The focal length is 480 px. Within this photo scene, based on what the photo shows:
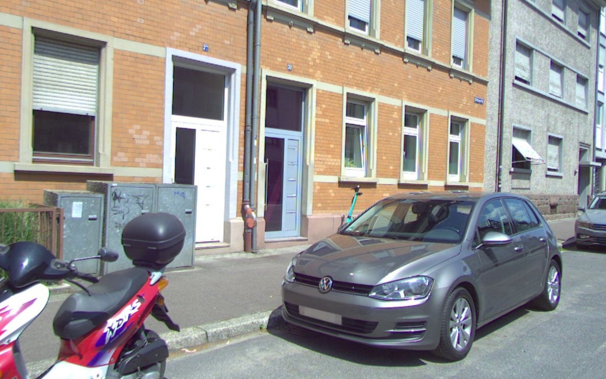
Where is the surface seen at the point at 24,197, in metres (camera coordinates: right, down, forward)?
(-3.96, 0.12, 6.43)

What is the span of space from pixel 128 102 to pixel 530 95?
1614cm

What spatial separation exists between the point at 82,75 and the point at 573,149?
21873 mm

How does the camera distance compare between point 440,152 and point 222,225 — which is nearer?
point 222,225

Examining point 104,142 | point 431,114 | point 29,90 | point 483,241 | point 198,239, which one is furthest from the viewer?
point 431,114

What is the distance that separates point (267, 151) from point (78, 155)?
5.15 m

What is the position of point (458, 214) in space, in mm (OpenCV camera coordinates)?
(1944, 302, 6498)

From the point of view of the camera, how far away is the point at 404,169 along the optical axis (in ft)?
42.8

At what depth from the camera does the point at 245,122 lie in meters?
9.14

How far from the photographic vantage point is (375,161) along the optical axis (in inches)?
480

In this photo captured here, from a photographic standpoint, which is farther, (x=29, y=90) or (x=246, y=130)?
(x=246, y=130)

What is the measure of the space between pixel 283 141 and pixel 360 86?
8.78 feet

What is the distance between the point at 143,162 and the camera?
771cm

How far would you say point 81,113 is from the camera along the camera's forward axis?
711cm

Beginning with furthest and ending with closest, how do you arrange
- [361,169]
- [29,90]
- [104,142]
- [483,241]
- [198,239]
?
1. [361,169]
2. [198,239]
3. [104,142]
4. [29,90]
5. [483,241]

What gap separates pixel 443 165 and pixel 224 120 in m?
7.86

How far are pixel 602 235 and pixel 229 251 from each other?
9139 millimetres

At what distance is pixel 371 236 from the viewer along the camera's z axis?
208 inches

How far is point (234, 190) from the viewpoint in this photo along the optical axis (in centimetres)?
902

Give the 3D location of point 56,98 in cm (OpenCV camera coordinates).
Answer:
(-369, -132, 683)

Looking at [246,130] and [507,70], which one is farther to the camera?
[507,70]

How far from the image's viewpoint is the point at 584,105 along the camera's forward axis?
23625 mm

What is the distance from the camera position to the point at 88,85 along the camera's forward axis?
714cm
